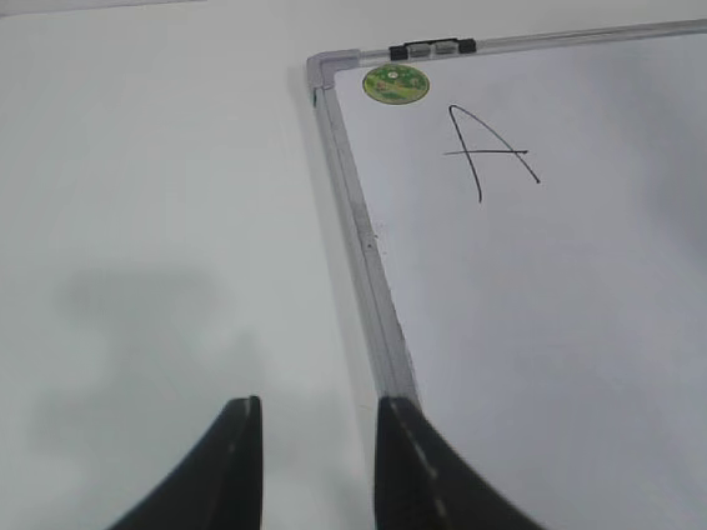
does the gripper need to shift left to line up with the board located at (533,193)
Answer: no
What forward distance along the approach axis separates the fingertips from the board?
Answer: 36.7 centimetres
